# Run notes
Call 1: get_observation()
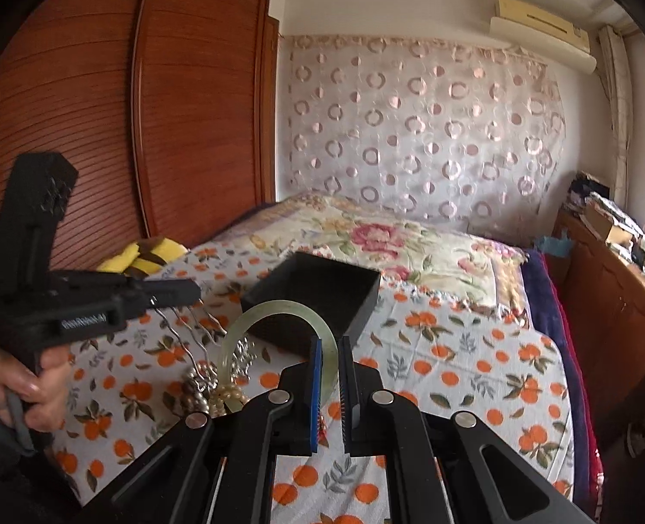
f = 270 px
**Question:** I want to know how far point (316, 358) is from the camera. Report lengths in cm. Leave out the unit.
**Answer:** 10

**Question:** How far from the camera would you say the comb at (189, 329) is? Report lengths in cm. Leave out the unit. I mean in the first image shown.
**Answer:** 31

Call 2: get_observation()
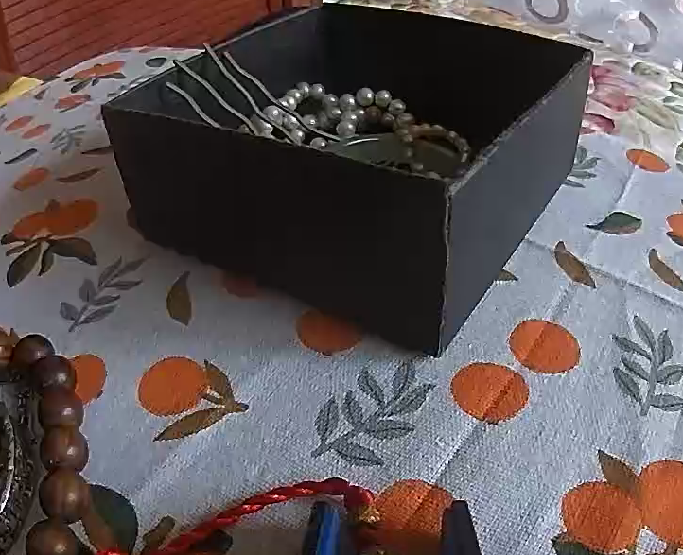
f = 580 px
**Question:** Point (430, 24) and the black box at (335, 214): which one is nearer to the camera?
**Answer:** black box at (335, 214)

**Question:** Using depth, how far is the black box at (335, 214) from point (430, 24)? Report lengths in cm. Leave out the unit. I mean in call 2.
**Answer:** 13

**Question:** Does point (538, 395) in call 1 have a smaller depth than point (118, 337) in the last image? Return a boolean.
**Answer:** false

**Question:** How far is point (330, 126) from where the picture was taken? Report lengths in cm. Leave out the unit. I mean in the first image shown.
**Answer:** 201

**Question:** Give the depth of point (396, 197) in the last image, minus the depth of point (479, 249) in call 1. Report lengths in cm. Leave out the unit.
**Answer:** -100

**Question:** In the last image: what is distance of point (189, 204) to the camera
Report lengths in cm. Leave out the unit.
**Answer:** 18

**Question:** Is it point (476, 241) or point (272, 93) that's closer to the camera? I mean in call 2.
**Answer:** point (476, 241)

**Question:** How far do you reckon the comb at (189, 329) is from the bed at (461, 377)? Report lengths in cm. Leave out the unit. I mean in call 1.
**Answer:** 34

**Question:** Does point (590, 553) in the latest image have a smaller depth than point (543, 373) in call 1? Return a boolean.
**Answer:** true

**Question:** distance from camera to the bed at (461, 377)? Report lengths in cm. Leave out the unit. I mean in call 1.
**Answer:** 25

